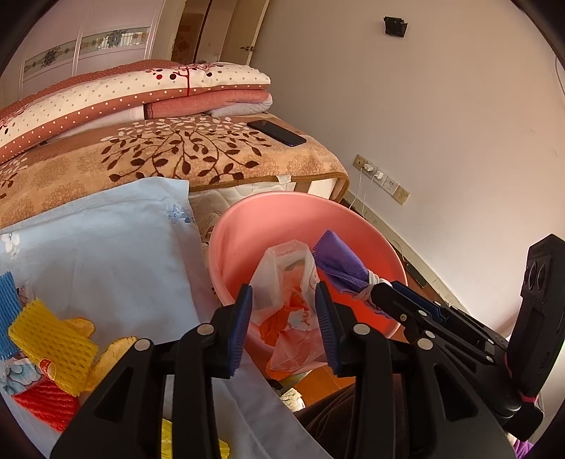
<question>closer one? point [236, 355] / point [362, 123]</question>
<answer>point [236, 355]</answer>
<question>For point [153, 185] and point [381, 89], whose distance to the camera is larger?</question>
<answer>point [381, 89]</answer>
<question>distance from camera to point [196, 70] in cm? A rough figure will do.</question>
<answer>40</answer>
<question>whats closer to the camera point [211, 347] or point [388, 173]</question>
<answer>point [211, 347]</answer>
<question>For the log: distance between point [388, 173] and point [362, 123] in cm? A rough figure will do.</question>
<answer>37</answer>
